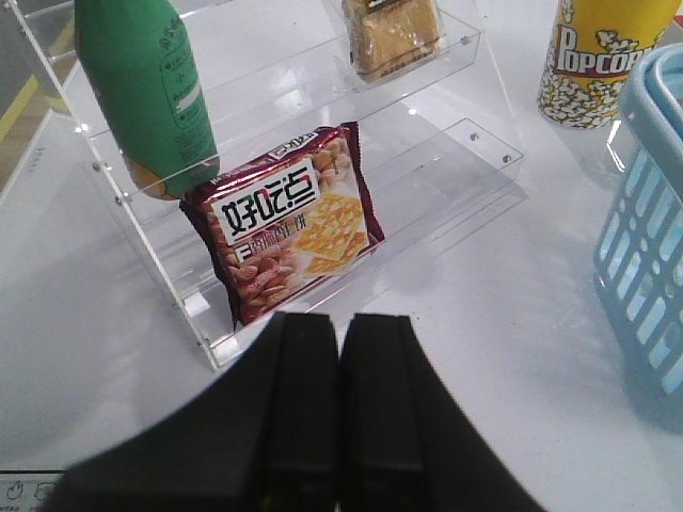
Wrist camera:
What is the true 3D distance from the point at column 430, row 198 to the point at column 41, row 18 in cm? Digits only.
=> 35.3
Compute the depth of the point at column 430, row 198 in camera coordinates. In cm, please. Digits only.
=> 52.2
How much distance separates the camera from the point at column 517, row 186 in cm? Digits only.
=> 53.1
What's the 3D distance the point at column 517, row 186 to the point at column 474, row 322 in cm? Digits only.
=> 17.2
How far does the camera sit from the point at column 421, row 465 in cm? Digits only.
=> 7.1
